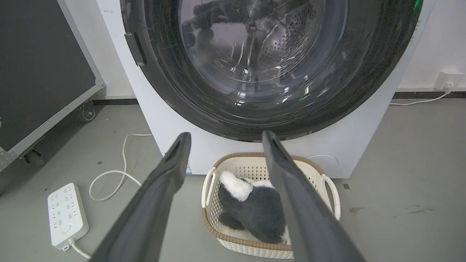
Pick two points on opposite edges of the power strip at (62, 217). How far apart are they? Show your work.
Physical span ≈ 11.6 cm
Endpoints: (49, 221), (84, 212)
Apparent span = √((84 - 49)² + (221 - 212)²) = 36 px
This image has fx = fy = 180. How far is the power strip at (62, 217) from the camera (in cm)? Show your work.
Distance = focal length × physical span / apparent span = 180 × 11.6 / 36 = 58.0 cm
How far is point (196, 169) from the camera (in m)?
0.605
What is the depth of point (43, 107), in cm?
73.7
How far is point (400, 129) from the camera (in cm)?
74.8
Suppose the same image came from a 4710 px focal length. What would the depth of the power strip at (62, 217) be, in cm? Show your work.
Distance = focal length × physical span / apparent span = 4710 × 11.6 / 36 = 1517.7 cm
